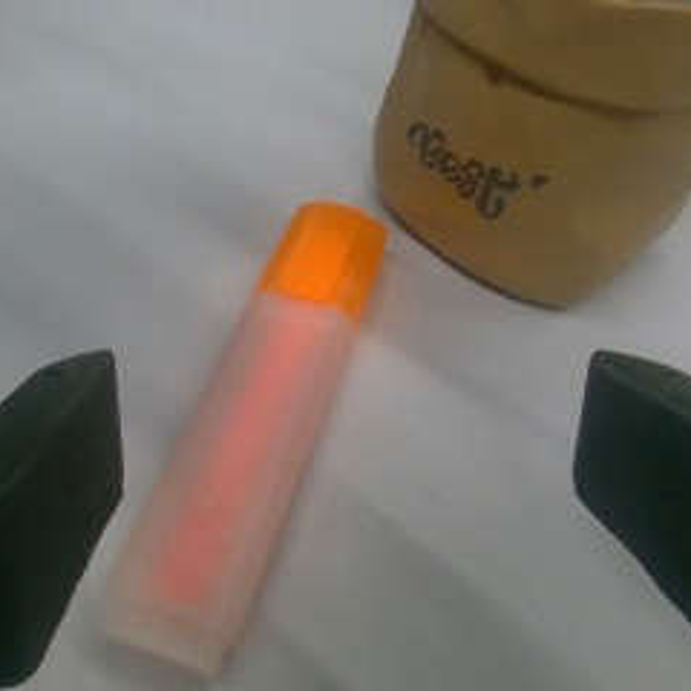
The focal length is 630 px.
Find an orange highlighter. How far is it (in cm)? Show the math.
Pixel: (246, 462)
Edge pixels: (197, 407), (311, 456)
Apparent size = sqrt((311 - 197)**2 + (456 - 407)**2) = 124 px
Actual size ~ 2.6 cm
Distance = focal length * actual size / apparent size = 630 * 2.6 / 124 = 13.2 cm
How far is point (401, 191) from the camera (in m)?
0.17
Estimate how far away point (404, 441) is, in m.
0.14
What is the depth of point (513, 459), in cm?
14.0
